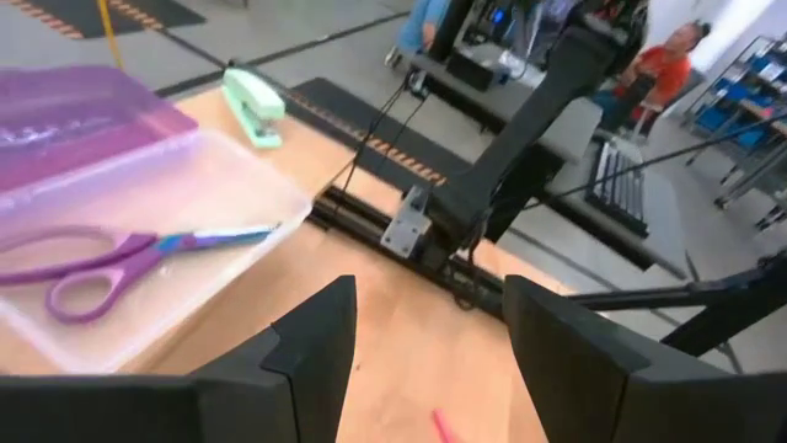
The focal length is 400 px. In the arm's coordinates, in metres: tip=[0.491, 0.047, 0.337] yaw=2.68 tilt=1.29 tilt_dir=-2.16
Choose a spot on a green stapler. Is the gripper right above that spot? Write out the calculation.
Green stapler: pixel (255, 102)
Spot straight below the gripper: below the image
Error right in the image ~ -0.121 m
Error up in the image ~ 0.356 m
Image right, in the arm's axes = (cos(yaw), sin(yaw)) = (cos(2.68), sin(2.68)) = (-0.895, 0.445)
Image up, in the arm's axes = (-sin(yaw), cos(yaw)) = (-0.445, -0.895)
Move = error right * image right + error up * image up = -0.121 * (-0.895, 0.445) + 0.356 * (-0.445, -0.895) = (-0.050, -0.372) m
Goal = tip + move = (0.491, 0.047) + (-0.050, -0.372) = (0.441, -0.325) m
Distance to move = sqrt((-0.050)**2 + (-0.372)**2) = 0.375 m
Lined up (within 0.02 m)? 0.375 >= 0.02, so no
